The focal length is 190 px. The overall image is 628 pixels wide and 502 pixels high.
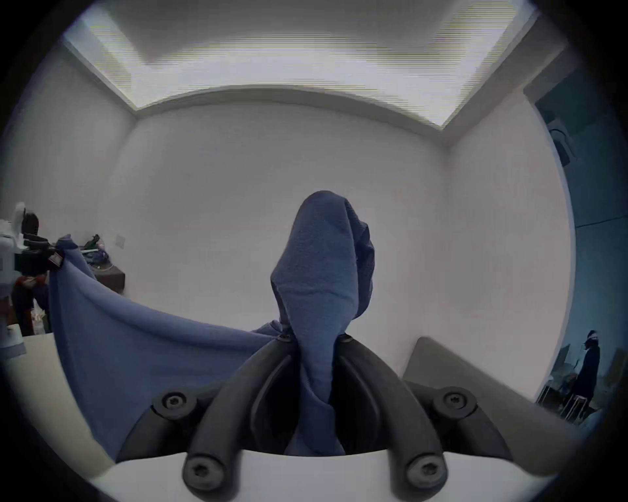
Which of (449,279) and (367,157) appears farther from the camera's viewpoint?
(367,157)

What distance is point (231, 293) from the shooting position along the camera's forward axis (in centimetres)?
101.6

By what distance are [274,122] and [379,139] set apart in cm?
74.1

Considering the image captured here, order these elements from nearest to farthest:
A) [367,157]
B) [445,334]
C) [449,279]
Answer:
[445,334], [449,279], [367,157]

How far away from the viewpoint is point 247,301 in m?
1.011

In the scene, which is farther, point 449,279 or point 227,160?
point 227,160

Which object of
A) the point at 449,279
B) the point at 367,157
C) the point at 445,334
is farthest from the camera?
the point at 367,157

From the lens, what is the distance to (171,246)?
3.419ft

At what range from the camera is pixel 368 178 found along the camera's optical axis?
1051 millimetres

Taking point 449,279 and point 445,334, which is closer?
point 445,334

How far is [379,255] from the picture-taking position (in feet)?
3.338

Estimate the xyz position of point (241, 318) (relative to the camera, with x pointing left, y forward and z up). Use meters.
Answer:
(0.426, 1.006, -0.396)

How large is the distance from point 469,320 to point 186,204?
1.798 metres

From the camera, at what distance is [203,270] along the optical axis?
1.028 meters

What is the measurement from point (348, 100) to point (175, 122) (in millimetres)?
1527

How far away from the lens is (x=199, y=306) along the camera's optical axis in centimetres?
101.4

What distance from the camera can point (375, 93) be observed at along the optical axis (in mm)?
903

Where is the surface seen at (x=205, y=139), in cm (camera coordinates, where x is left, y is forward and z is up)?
(81.9, 109.2, 85.3)

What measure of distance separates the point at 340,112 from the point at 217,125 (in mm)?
933

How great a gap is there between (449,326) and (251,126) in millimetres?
1786

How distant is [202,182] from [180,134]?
648 mm

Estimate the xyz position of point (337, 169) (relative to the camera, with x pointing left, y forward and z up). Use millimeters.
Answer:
(-143, 1058, 503)

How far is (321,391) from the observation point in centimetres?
7.9
